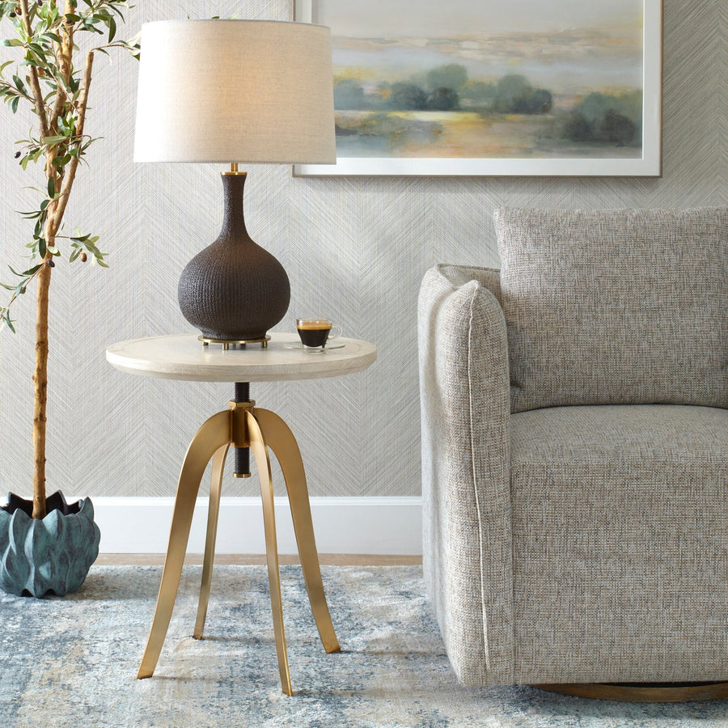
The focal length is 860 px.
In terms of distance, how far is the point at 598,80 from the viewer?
2.35 m

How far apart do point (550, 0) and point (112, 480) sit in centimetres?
181

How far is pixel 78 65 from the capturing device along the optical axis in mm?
2357

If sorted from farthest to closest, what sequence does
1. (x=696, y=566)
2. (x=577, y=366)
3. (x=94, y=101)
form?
(x=94, y=101) → (x=577, y=366) → (x=696, y=566)

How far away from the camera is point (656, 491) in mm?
1536

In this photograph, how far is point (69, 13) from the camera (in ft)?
6.31

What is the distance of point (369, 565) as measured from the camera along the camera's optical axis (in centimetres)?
237

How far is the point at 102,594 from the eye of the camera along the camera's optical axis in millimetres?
2141

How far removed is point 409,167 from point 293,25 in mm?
776

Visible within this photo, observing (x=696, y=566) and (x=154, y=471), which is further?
(x=154, y=471)

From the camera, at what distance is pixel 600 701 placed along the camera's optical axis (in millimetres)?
1637

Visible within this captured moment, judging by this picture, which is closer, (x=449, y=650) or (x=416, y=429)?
(x=449, y=650)

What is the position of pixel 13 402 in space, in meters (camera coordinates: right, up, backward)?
(-1.00, -0.11, -2.46)

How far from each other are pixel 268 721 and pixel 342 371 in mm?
654

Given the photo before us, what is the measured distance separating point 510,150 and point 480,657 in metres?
1.40

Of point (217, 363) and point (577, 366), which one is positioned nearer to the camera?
point (217, 363)

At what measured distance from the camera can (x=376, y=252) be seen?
2416mm

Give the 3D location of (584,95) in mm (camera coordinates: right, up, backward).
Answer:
(605, 736, -2361)

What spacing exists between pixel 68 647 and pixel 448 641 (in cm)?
82

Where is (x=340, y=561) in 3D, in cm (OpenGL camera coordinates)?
(-6, -55, -241)

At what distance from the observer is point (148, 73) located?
1680 millimetres

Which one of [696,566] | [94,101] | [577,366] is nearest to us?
[696,566]

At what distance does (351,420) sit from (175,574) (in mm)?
846
